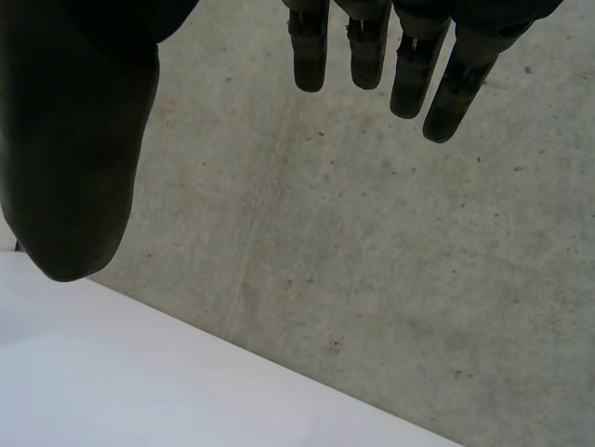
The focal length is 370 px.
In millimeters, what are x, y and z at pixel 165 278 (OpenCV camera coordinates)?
(-265, 121, 756)

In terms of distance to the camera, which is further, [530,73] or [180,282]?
[180,282]

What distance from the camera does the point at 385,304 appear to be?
2.041ft

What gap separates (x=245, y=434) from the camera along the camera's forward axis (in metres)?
0.472

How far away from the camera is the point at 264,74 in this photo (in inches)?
27.09

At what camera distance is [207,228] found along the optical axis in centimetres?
72.6

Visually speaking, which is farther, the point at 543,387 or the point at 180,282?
the point at 180,282

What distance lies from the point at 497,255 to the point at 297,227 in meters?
0.331

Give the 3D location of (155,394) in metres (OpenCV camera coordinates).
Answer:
(-0.189, 0.237, 0.495)

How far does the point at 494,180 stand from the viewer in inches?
22.41

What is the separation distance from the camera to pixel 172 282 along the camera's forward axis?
0.751 metres

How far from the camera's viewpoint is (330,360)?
2.138 ft

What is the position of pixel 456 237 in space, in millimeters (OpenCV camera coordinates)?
(260, 28, 587)

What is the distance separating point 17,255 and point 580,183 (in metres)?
1.101

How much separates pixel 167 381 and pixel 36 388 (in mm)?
160

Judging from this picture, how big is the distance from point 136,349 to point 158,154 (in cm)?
38.8

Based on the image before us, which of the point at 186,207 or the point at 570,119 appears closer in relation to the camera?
the point at 570,119

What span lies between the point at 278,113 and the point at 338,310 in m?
0.375

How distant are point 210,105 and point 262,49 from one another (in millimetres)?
146

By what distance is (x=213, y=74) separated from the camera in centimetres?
72.0

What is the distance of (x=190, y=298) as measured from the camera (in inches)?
29.08
